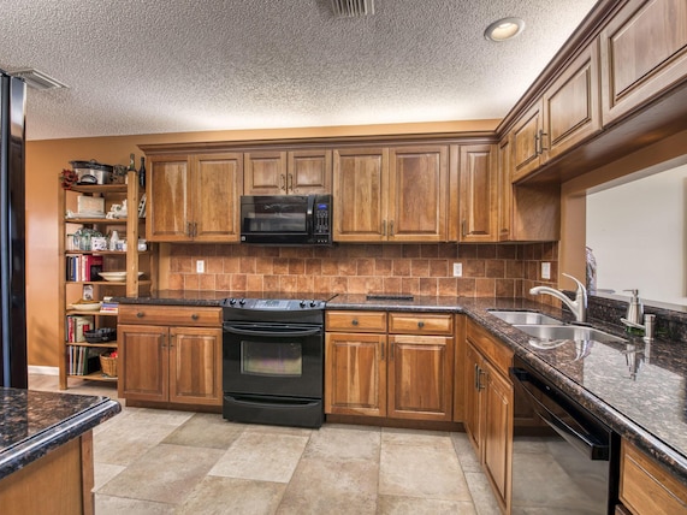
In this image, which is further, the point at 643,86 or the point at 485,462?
the point at 485,462

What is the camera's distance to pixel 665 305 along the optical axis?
1689 millimetres

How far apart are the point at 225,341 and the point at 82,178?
206 cm

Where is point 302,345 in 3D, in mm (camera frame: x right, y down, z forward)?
(-292, 629, 2537)

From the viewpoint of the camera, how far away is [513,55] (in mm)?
2114

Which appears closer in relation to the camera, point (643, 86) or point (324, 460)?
point (643, 86)

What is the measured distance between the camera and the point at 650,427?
74 cm

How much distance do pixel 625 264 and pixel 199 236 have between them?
3025mm

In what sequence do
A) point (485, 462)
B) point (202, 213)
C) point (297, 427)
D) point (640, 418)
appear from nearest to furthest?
1. point (640, 418)
2. point (485, 462)
3. point (297, 427)
4. point (202, 213)

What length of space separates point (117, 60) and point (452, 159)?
2361mm

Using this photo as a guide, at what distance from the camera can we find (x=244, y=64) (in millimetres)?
2208

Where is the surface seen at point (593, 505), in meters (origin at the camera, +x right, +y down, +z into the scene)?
(0.62, 0.62, 0.90)

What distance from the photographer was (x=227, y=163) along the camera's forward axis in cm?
301

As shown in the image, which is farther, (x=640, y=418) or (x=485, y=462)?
(x=485, y=462)

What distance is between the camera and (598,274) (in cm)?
220

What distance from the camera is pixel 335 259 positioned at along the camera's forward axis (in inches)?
126

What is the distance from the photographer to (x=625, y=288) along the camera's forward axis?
208cm

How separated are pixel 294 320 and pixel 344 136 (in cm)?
149

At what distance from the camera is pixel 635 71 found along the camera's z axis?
1.22 meters

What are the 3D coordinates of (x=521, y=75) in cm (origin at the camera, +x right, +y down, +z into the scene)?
(116, -118, 233)

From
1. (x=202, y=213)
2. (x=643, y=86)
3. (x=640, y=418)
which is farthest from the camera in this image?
(x=202, y=213)

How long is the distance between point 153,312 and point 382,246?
193 centimetres

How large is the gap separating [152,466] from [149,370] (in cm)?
86
